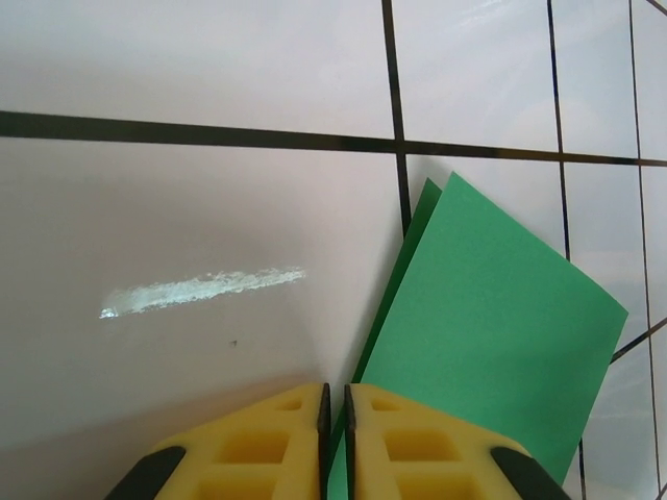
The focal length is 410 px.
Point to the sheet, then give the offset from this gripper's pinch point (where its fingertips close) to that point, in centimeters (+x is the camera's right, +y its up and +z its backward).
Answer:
(491, 322), offset (5.4, 1.0, -4.8)

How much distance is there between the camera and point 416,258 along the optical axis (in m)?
0.119

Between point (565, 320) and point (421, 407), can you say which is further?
point (565, 320)

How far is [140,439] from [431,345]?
82mm

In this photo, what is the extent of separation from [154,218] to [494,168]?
0.116 m

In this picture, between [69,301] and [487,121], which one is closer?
[69,301]

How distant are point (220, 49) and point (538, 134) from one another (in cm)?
13.3

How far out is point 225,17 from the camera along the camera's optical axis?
8.5 centimetres

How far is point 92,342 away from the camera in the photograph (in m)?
0.070

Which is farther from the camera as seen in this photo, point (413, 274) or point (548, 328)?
point (548, 328)

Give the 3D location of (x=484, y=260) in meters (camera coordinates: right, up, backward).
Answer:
(0.051, -0.003, -0.139)

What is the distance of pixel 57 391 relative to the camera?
6.7 cm

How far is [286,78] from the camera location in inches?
3.70

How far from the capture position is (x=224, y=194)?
0.278 feet

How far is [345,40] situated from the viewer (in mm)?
105

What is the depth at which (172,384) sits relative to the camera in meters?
0.078

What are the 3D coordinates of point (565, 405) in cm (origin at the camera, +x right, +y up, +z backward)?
(9.9, -6.5, -17.2)

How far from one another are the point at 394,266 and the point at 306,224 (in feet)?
0.100
